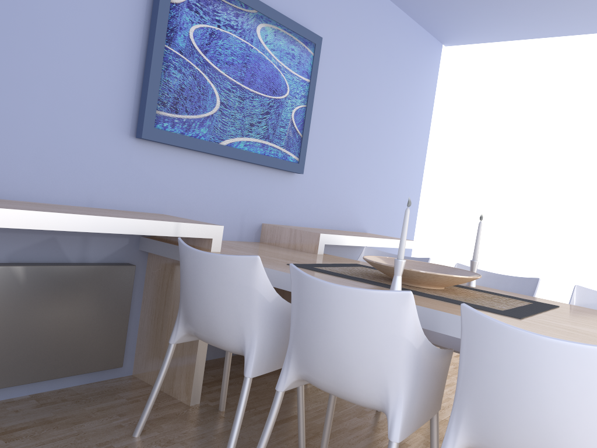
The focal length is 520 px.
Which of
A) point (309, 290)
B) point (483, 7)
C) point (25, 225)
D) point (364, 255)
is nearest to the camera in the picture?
point (309, 290)

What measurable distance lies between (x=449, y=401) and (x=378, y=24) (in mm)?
2778

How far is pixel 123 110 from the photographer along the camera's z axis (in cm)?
243

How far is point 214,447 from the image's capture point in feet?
6.63

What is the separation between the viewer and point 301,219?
3582 mm

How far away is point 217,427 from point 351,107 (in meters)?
2.54

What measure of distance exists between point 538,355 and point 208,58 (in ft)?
7.11

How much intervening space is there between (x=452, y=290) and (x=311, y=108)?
5.57 ft

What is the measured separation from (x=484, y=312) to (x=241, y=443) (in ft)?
3.61

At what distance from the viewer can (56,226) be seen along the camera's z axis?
1.78 metres

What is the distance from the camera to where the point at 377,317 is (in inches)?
56.8

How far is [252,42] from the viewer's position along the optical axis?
2.91 metres

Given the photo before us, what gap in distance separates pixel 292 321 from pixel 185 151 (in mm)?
1392

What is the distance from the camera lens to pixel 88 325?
7.69 ft

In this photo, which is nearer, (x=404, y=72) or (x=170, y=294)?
(x=170, y=294)

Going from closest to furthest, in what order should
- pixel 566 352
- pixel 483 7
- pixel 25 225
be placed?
pixel 566 352 → pixel 25 225 → pixel 483 7

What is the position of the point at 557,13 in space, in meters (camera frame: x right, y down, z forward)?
(1.96, -1.59, 3.92)

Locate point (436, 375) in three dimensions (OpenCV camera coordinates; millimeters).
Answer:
(430, 472, 1606)

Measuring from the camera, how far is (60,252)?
2281 mm

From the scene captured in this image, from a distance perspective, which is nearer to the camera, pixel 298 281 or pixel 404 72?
pixel 298 281

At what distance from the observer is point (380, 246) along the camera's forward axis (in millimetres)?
3561

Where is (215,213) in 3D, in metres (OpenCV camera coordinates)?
(-0.48, -0.06, 2.96)
